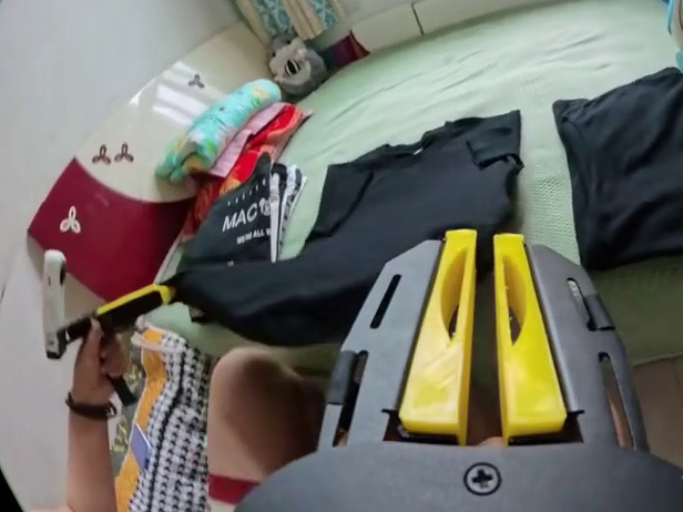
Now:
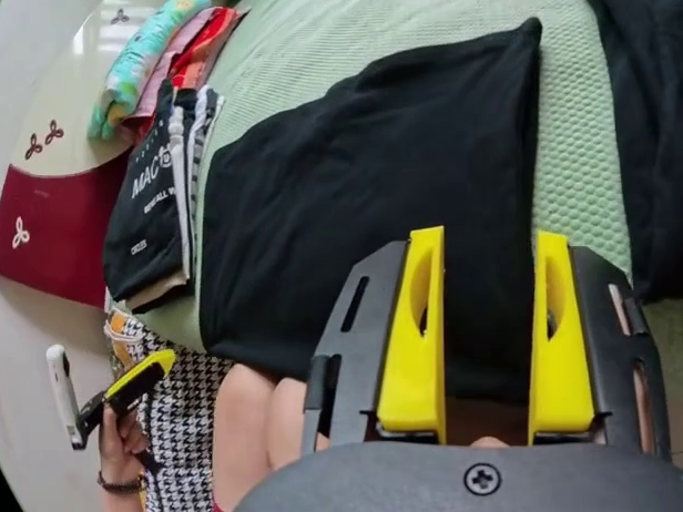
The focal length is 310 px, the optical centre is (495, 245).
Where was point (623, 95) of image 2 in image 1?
[575, 190]
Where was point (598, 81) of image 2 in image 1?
[565, 185]
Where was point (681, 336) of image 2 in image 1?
[610, 296]
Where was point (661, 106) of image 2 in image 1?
[589, 191]
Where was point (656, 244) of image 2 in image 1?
[586, 244]
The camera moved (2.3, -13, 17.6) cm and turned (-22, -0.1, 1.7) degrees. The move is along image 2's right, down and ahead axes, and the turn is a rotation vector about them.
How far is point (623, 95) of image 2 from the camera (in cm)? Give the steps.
Match in image 1: (575, 190)
Lens distortion: too large to triangulate
Depth by eye ≈ 17.5 cm
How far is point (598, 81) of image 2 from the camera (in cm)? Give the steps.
Match in image 1: (565, 185)
Lens distortion: too large to triangulate
Depth by eye ≈ 20.4 cm
